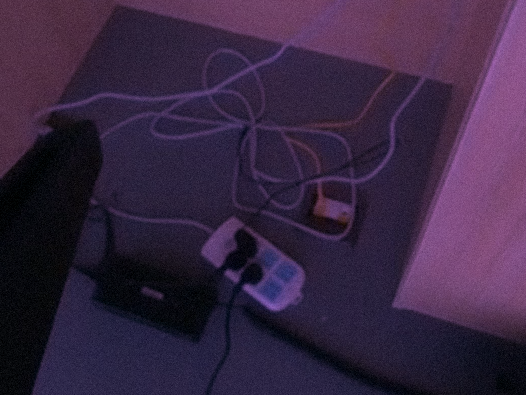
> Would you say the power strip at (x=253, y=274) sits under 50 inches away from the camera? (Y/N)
Y
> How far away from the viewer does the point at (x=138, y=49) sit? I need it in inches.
approximately 48.2 inches
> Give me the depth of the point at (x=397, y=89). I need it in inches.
approximately 45.9 inches
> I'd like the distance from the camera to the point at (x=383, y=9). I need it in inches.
approximately 41.5 inches
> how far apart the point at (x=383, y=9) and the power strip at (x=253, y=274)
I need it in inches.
approximately 18.4 inches
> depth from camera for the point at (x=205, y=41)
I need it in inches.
approximately 48.1 inches
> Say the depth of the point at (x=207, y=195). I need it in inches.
approximately 43.3 inches
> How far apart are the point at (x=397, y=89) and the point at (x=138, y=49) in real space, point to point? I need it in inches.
approximately 18.6 inches
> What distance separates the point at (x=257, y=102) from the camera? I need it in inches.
approximately 45.8 inches
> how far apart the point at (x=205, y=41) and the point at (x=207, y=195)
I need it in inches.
approximately 12.1 inches
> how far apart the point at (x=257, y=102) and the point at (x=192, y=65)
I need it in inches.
approximately 5.5 inches
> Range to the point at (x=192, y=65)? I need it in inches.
approximately 47.4 inches
